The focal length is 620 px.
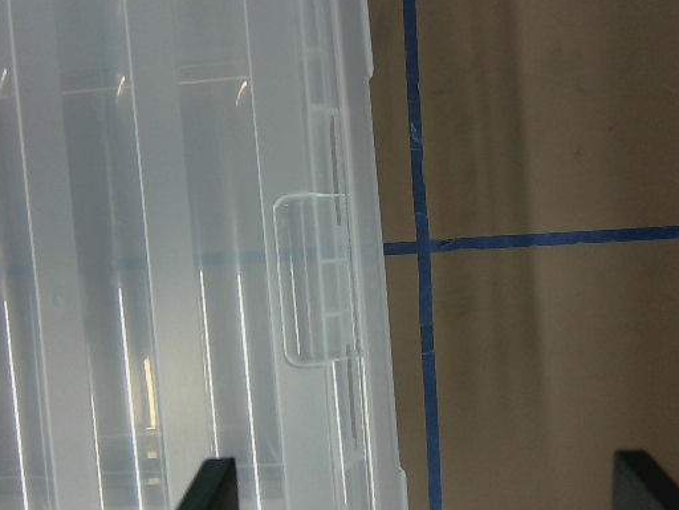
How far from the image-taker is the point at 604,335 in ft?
1.541

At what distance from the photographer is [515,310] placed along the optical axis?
0.475 metres

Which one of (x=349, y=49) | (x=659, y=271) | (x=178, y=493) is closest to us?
(x=349, y=49)

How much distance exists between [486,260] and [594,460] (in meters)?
0.178

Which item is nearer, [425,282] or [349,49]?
[349,49]

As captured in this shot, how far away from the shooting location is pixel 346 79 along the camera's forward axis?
307 millimetres

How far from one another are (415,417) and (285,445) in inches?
4.80

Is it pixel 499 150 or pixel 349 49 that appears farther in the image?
pixel 499 150

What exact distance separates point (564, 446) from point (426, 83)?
0.997ft

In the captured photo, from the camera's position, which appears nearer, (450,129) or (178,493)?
(178,493)

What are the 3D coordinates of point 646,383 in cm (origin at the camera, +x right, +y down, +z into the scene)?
(23.9, 10.0, 46.8)

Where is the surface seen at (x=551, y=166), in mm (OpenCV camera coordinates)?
(163, -68, 467)

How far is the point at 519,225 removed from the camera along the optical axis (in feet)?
1.547

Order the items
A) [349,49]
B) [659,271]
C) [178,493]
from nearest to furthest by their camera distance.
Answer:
[349,49]
[178,493]
[659,271]

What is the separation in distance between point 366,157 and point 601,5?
275 millimetres

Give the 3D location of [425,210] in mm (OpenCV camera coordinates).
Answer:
(67, -35, 478)

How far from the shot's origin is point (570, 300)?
47.1 cm

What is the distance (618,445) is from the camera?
0.473 m

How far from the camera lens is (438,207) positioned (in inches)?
18.76

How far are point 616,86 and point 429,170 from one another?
0.156m

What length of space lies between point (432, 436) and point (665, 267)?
22.3 cm

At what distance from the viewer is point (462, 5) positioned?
467 millimetres

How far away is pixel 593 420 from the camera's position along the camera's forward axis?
1.555 feet
